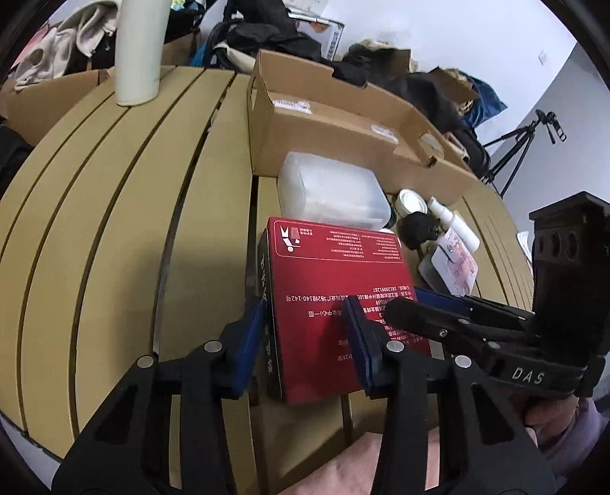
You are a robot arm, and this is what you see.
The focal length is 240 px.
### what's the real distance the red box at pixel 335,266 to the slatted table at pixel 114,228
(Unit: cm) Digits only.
15.4

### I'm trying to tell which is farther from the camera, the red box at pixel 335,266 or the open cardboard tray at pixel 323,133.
open cardboard tray

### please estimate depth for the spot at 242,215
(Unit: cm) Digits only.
17.3

